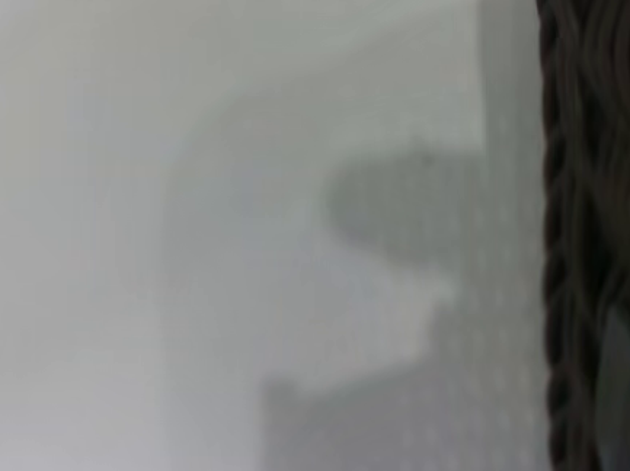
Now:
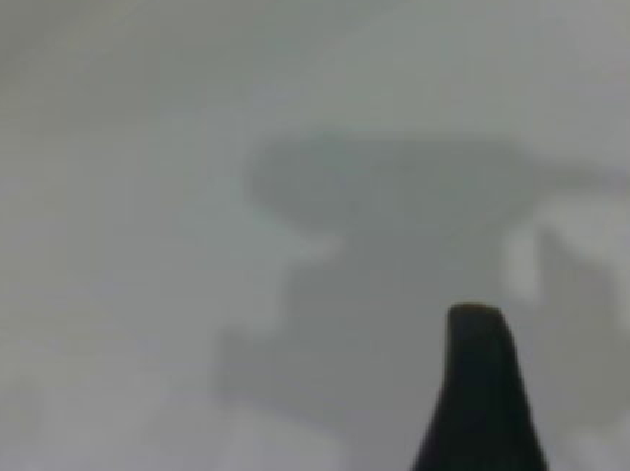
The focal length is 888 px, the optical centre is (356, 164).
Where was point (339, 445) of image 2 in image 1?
out of view
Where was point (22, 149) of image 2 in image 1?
out of view
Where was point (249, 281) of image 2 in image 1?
out of view
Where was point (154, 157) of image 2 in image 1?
out of view
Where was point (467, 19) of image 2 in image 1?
[162, 200]
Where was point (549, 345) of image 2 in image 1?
out of view
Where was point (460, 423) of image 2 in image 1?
on the gripper
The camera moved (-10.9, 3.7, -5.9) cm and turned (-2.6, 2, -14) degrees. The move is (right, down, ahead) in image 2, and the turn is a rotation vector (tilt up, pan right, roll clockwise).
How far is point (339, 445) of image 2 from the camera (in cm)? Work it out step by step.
Match in image 1: out of view, so can't triangulate
Depth by eye ≈ 32.1 cm
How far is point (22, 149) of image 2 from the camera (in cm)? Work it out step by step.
Match in image 1: out of view, so can't triangulate
Depth by eye ≈ 34.3 cm
